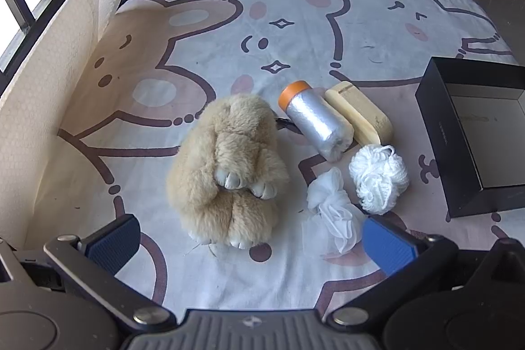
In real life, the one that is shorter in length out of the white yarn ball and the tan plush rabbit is the white yarn ball.
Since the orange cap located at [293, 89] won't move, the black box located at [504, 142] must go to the left in the image to meet it.
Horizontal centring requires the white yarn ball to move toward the left.
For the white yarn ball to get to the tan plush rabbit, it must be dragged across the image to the left.
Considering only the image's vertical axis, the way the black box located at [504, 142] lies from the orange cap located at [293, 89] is down.
